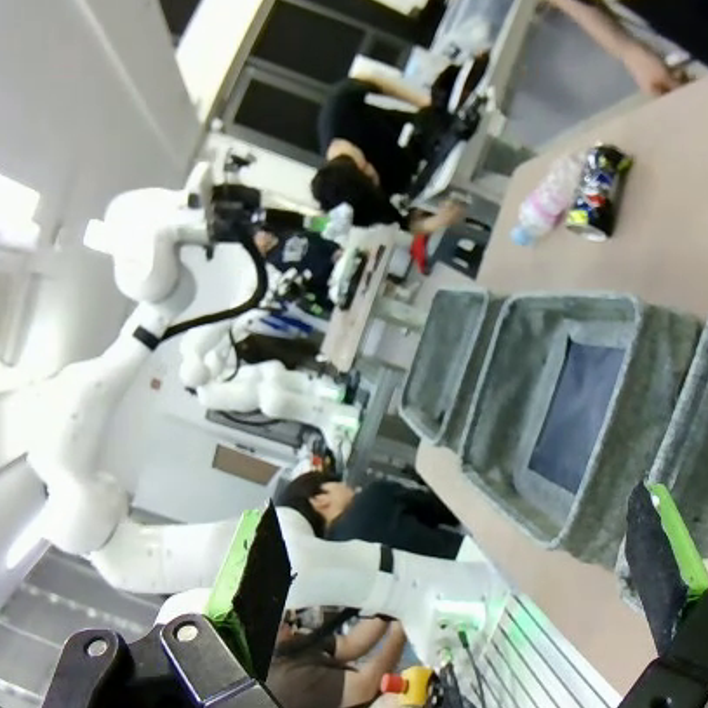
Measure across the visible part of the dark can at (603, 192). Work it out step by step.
Physical size ≈ 5.0 cm
Edges: (578, 186), (618, 197)
Apparent size = √((618 − 578)² + (197 − 186)²) = 41 px
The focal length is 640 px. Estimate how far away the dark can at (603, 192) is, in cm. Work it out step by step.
Distance from the camera = focal length × physical size ÷ apparent size = 640 × 5.0 ÷ 41 = 78.0 cm
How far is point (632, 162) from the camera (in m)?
0.73
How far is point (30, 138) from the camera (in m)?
2.51
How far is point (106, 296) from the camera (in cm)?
445.6
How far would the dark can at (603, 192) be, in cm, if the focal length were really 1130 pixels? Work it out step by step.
Distance from the camera = focal length × physical size ÷ apparent size = 1130 × 5.0 ÷ 41 = 137.8 cm
